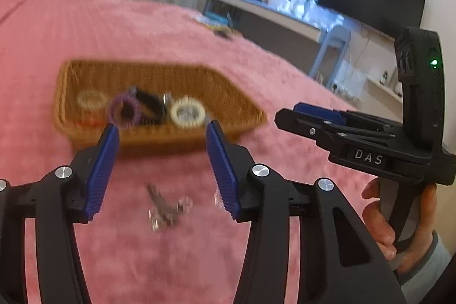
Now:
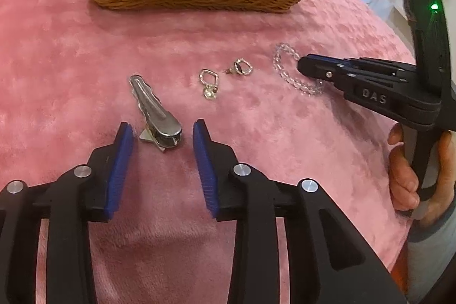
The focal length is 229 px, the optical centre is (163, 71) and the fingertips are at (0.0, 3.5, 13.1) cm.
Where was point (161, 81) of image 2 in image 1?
[121, 220]
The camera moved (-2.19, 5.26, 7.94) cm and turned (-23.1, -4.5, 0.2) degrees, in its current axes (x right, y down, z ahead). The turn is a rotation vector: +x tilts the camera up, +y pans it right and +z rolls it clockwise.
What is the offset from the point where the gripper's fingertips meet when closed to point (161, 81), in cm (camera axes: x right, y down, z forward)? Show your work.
Match in image 1: (121, 220)
Lens distortion: too large to triangulate
Estimated depth ≈ 15.6 cm
Right of the camera = (x - centre x) * depth / focal length = (161 - 163) * 15.6 / 229 = -0.1 cm
Down from the camera = (y - centre y) * depth / focal length = (81 - 71) * 15.6 / 229 = 0.7 cm
Offset = (right, down, depth) - fingertips = (-0.1, 0.7, 15.6) - (0.0, 3.5, 13.1) = (-0.1, -2.8, 2.5) cm
Would closing now pinch that exact spot? no
